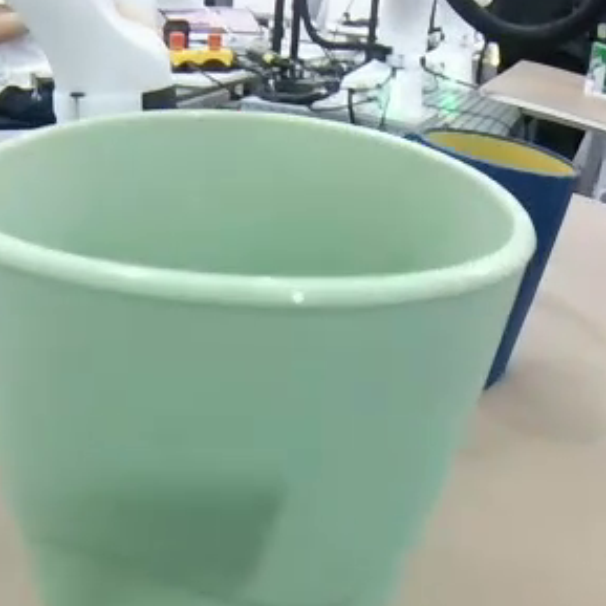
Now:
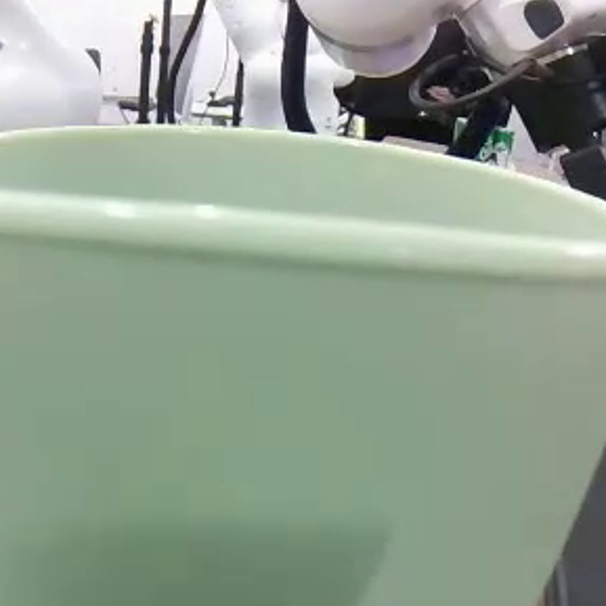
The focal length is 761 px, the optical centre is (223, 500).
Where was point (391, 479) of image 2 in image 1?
moved
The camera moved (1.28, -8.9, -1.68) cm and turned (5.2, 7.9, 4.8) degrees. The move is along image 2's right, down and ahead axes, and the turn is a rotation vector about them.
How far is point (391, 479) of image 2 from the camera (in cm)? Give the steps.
Match in image 1: it moved, so can't triangulate
Estimated depth ≈ 5.6 cm
